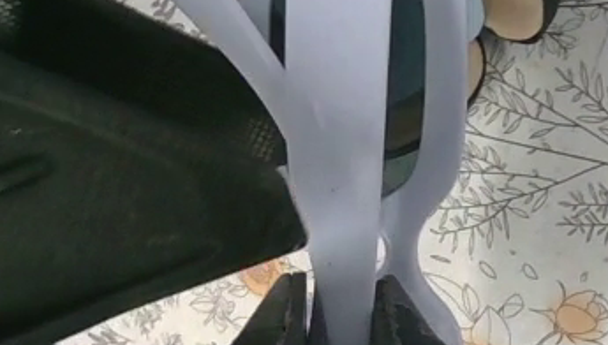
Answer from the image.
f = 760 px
[request] how far apart the spot at pixel column 356, row 233 and the spot at pixel column 471, row 108
(in inches)
[reply] 5.2
[request] Which is the far one, the spot at pixel column 471, row 108 or the spot at pixel column 57, row 46?
[reply] spot at pixel column 471, row 108
[request] Who's farther from the camera here, the spot at pixel column 37, row 240 or the spot at pixel column 240, row 29?
[reply] spot at pixel column 240, row 29
[request] Which one is closer to the lens, the spot at pixel column 550, row 154 or the spot at pixel column 356, row 233, in this image?
[reply] spot at pixel column 356, row 233
[request] How far away from the viewer does the spot at pixel column 517, row 7 sit in inches?
[reply] 8.4
[request] I'm wondering how far the spot at pixel column 37, row 240 is from the spot at pixel column 550, row 154. (in inches)
[reply] 6.7
[request] Measure the straight-line distance from the spot at pixel column 57, row 46 to the spot at pixel column 517, row 7. (in inches)
[reply] 5.0
